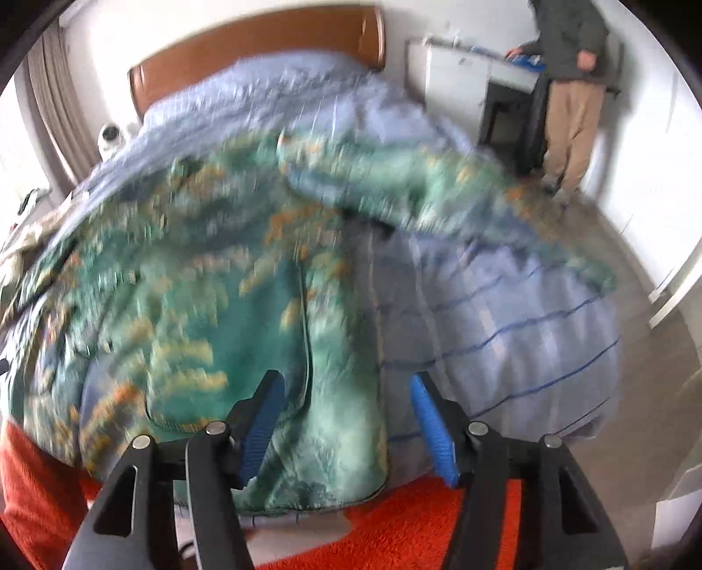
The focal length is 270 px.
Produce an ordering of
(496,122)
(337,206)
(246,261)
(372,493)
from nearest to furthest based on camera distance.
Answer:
(372,493), (246,261), (337,206), (496,122)

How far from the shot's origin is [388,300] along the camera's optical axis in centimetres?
23.3

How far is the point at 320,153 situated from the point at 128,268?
1.031ft

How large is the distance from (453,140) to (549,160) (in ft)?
4.724

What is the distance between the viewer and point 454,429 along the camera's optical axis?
0.074 metres

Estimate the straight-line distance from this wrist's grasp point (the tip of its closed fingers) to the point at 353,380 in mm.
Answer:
29

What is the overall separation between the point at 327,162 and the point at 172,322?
11.17 inches

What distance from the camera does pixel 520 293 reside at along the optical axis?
218 millimetres

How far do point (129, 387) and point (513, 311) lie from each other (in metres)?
0.338

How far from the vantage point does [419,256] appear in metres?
0.268

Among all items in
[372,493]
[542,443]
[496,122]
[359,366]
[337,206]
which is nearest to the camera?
[542,443]

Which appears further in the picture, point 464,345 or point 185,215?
point 185,215

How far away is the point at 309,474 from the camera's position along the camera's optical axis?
0.412ft

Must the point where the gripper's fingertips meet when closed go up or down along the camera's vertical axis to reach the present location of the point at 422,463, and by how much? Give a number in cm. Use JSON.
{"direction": "down", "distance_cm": 7.4}

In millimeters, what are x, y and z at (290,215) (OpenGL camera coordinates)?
(-62, 94, -282)

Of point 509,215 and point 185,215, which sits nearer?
point 509,215

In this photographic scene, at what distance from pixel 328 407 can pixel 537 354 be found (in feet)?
0.567

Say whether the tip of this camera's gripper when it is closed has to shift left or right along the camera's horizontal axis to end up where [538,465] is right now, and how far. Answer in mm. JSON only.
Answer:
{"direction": "right", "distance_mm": 55}

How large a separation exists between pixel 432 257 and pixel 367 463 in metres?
0.209

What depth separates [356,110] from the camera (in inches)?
23.75

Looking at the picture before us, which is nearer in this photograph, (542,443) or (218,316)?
(542,443)

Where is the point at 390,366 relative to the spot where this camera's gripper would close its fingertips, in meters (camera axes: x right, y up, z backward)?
(0.031, -0.011, -0.062)

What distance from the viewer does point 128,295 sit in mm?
225

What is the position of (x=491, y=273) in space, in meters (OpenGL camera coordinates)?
(0.146, 0.028, -0.241)

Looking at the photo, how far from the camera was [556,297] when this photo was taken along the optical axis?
20.4 cm

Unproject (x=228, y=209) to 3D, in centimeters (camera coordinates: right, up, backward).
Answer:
(-14.9, 11.6, -30.2)

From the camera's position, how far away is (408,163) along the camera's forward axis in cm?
31.1
